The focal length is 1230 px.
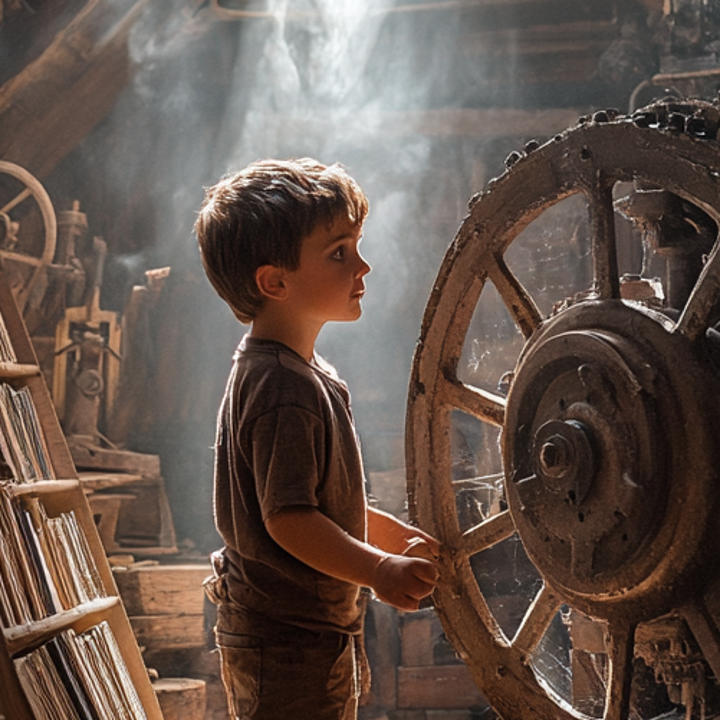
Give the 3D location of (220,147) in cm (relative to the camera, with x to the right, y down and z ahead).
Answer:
(-84, -128, 743)

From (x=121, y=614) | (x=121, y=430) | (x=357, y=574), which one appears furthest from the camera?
(x=121, y=430)

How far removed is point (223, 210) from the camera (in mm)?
2722

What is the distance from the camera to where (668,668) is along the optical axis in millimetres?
2999

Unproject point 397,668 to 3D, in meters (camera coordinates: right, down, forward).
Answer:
(0.19, 1.54, 6.14)

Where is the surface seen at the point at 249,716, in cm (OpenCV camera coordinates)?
(-23, 75, 260)

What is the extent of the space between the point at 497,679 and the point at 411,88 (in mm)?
4946

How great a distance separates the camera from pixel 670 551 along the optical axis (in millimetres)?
2753

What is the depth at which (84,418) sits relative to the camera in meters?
6.23

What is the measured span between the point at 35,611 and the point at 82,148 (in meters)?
4.68

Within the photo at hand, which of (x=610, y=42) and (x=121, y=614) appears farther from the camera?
(x=610, y=42)

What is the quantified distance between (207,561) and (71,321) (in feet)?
4.71

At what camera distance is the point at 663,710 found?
144 inches

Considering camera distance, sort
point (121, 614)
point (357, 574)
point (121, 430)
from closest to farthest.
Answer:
point (357, 574) → point (121, 614) → point (121, 430)

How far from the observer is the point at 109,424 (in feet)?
22.5

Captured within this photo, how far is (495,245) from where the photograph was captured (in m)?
3.37

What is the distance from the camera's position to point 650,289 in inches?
132

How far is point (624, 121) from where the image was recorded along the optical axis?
2.94 metres

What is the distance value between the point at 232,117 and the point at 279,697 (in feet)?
17.6

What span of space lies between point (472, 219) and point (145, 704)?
1.58 metres

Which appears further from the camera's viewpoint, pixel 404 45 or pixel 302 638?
pixel 404 45

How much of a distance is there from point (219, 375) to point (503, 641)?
4408mm

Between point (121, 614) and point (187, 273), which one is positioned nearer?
point (121, 614)
